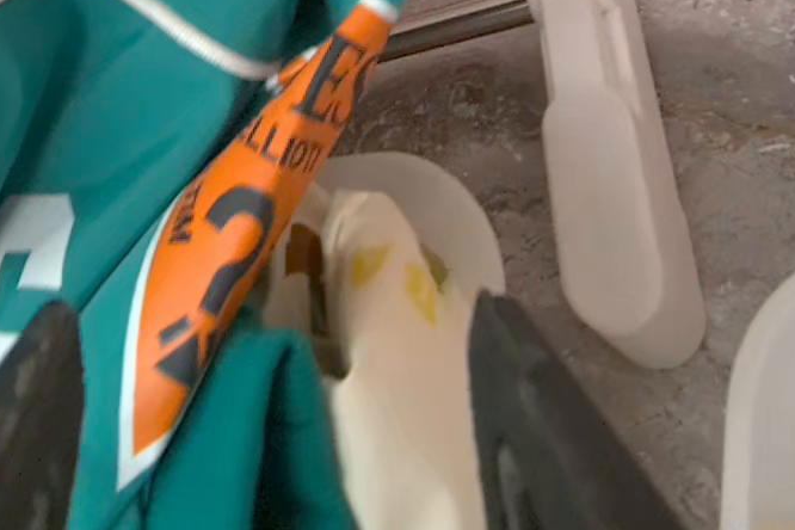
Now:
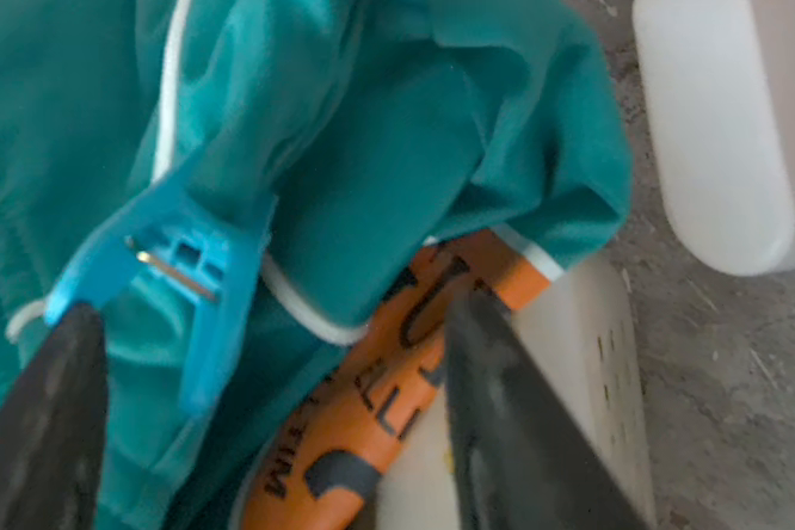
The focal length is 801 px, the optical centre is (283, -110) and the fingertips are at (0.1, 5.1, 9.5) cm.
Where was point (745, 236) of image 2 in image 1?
[624, 302]
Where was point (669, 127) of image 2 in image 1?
[566, 211]
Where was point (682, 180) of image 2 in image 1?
[575, 255]
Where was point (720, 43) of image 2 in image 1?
[608, 145]
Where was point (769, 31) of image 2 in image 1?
[645, 141]
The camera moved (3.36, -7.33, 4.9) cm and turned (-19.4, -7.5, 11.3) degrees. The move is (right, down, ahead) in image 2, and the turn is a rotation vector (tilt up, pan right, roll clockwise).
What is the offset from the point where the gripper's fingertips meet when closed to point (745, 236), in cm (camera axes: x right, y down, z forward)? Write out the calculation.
In image 1: (624, 302)
Lens distortion: small
Without the rotation = (624, 302) rotated by (19.4, 7.5, -11.3) degrees = (764, -62)
Shift in y = -62 - 236 = -298 px
Pixels from centre = -62 - (-110) = 48 px
Depth = (focal length · move down - pixels from centre · move ahead) / shift = (801 · (-7.33) - 48 · 4.9) / (-298) = (-5871.33 - 235.2) / (-298) = -6106.53 / (-298) = 20.5 cm
Right of the camera ≈ 11.9 cm
Down from the camera ≈ 8.3 cm
From the fingertips = (right, down, depth) - fingertips = (11.9, 8.3, 20.5) - (0.1, 5.1, 9.5) = (11.8, 3.2, 11.0) cm
Would closing now pinch that exact spot? no
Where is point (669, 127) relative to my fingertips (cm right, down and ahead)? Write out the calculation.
In image 1: (566, 211)
Lens distortion: small
Without the rotation = (566, 211) rotated by (19.4, 7.5, -11.3) degrees = (700, -135)
Shift in y = -135 - 127 = -262 px
Pixels from centre = -135 - (-110) = -25 px
Depth = (focal length · move down - pixels from centre · move ahead) / shift = (801 · (-7.33) - (-25) · 4.9) / (-262) = (-5871.33 - (-122.5)) / (-262) = -5748.83 / (-262) = 21.9 cm
Right of the camera ≈ 10.6 cm
Down from the camera ≈ 6.1 cm
From the fingertips = (right, down, depth) - fingertips = (10.6, 6.1, 21.9) - (0.1, 5.1, 9.5) = (10.5, 1.0, 12.4) cm
Would closing now pinch that exact spot? no
